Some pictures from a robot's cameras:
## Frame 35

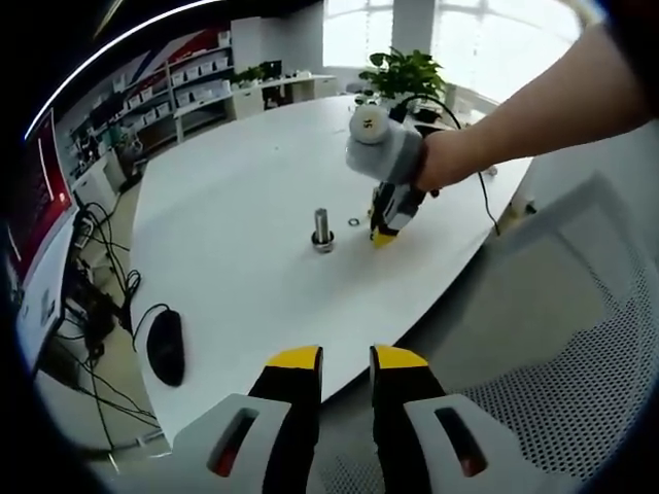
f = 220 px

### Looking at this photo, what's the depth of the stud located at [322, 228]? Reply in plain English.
Looks like 30.5 cm.

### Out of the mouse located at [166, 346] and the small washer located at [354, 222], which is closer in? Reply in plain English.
The mouse, I think.

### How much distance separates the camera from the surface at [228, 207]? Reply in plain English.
Estimated at 41.3 cm.

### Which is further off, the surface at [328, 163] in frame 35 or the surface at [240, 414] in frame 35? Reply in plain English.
The surface at [328, 163] in frame 35 is further away.

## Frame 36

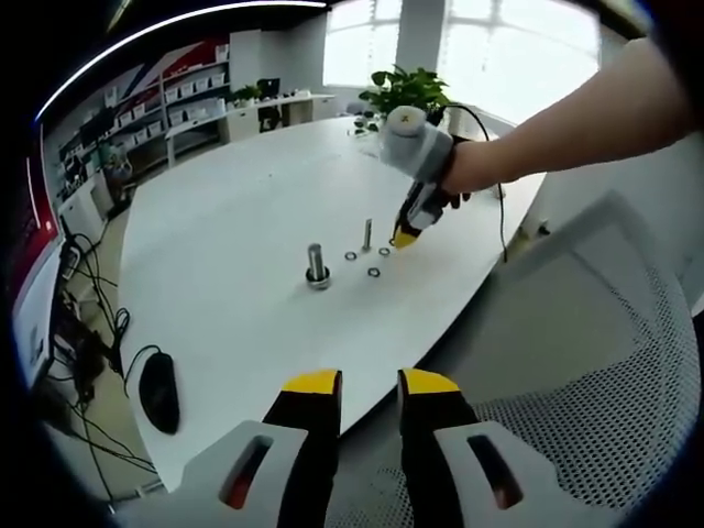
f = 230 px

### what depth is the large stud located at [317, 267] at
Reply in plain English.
Roughly 30.8 cm from the viewpoint.

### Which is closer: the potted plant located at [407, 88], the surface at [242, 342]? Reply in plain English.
The surface at [242, 342] is nearer the lens.

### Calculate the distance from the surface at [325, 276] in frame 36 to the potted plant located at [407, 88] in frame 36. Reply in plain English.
It comes to 95.5 cm.

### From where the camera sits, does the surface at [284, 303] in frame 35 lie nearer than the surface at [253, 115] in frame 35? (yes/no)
yes

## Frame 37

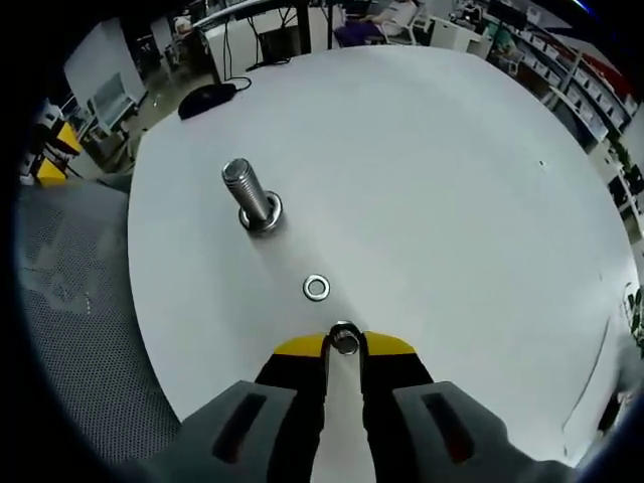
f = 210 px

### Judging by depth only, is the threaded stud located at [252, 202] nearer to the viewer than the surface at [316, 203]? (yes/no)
yes

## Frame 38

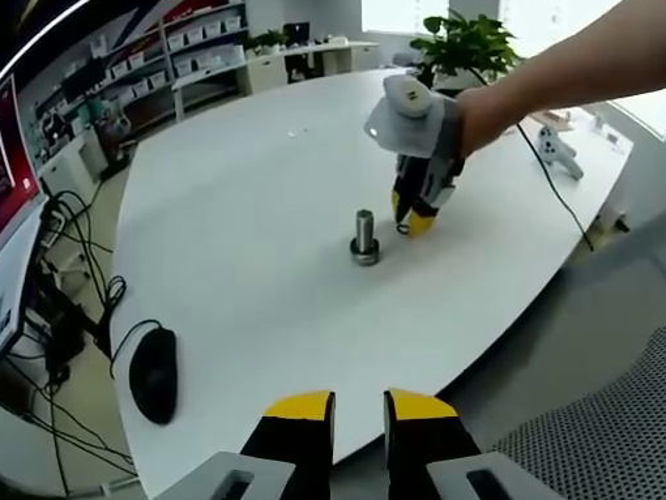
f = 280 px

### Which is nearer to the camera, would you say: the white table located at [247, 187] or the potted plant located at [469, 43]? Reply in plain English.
The white table is nearer.

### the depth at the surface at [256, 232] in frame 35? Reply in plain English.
Its depth is about 36.4 cm.

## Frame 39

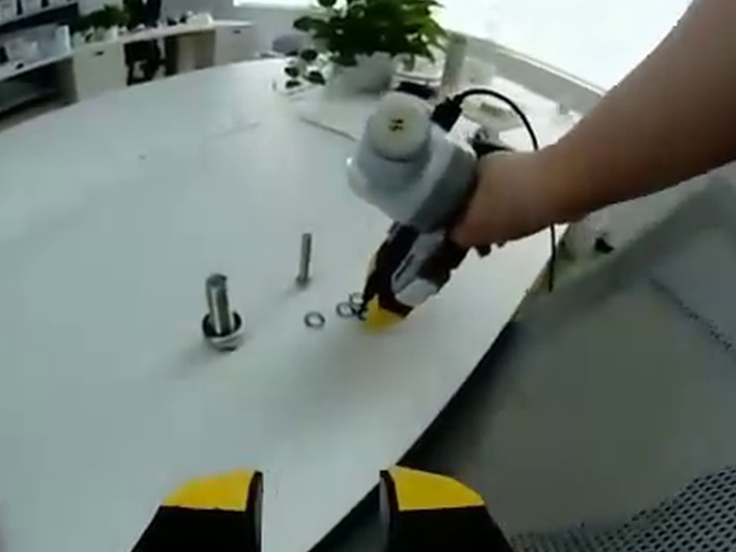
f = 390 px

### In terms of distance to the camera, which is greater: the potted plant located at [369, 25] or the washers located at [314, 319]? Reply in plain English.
I think the potted plant.

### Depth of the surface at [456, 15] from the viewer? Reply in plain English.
It's roughly 226.4 cm from the lens.

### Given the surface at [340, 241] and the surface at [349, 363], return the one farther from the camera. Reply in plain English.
The surface at [340, 241] is further.

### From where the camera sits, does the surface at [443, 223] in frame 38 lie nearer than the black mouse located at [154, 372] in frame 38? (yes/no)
no

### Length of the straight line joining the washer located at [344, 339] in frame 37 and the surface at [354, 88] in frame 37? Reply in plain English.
I get 32.5 cm.

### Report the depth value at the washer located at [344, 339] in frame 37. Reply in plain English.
Maybe 12.0 cm.

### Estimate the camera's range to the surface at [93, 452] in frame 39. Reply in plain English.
Estimated at 21.3 cm.

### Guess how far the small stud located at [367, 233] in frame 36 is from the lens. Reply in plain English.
Maybe 36.8 cm.

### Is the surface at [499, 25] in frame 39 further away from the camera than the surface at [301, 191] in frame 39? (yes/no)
yes

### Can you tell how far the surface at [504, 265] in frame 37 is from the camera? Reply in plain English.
That's 15.4 cm.

